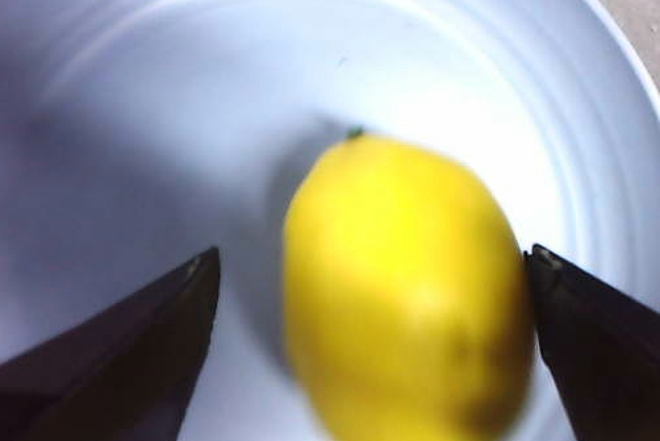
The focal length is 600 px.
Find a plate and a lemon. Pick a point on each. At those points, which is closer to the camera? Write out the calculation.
Plate: at (183, 25), depth ≈ 19.3 cm
Lemon: at (408, 319), depth ≈ 11.3 cm
Depths: 11.3 < 19.3
Answer: lemon
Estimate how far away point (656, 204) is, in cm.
18.3
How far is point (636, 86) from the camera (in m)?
0.182
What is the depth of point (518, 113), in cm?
20.1
